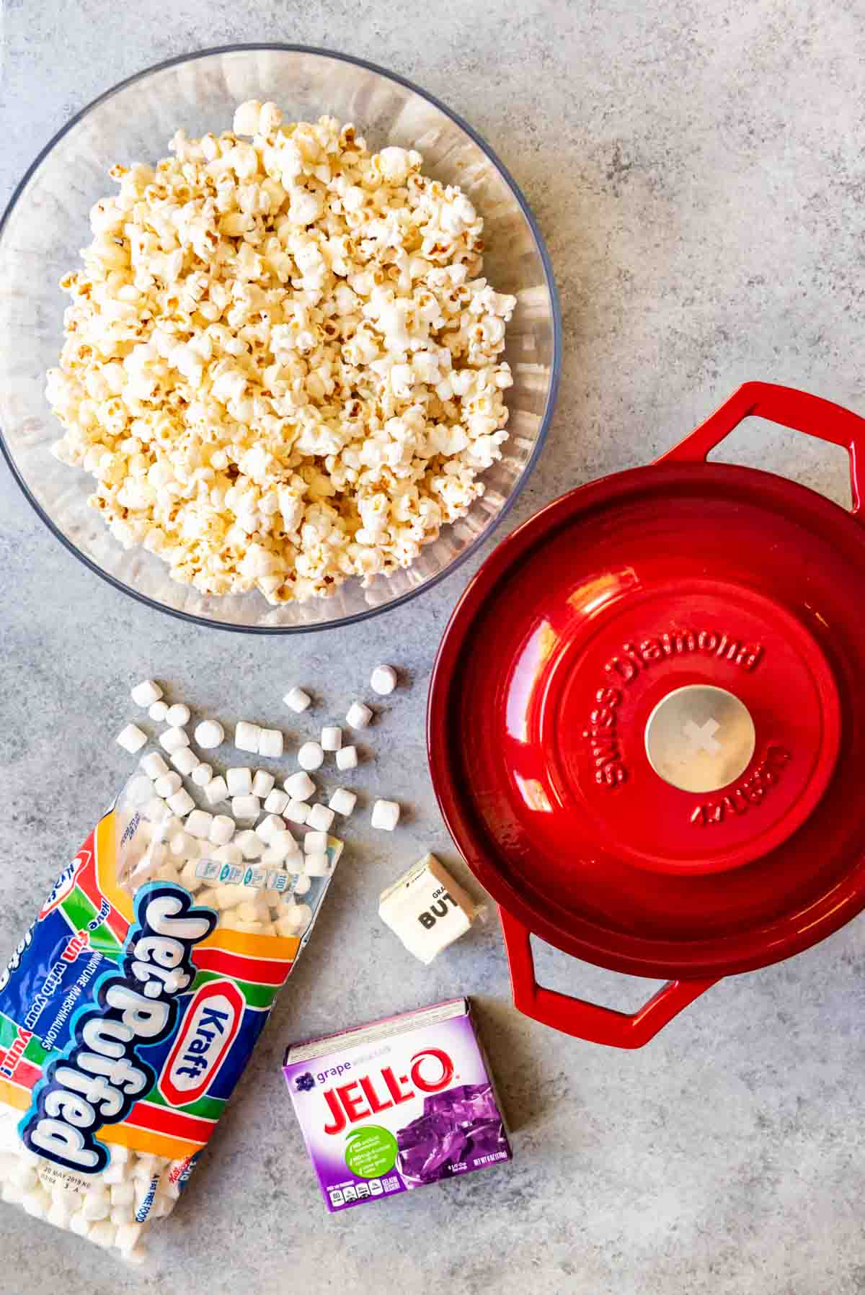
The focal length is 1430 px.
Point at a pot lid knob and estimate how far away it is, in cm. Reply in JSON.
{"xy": [699, 738], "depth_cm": 51.2}
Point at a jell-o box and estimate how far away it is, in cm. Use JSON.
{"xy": [396, 1105], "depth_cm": 64.4}
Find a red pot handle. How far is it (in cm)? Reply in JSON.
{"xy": [589, 1012], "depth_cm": 56.7}
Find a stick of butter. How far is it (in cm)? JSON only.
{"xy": [427, 908], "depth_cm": 64.1}
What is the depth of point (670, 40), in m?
0.62
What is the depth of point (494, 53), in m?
0.62
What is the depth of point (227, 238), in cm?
56.5
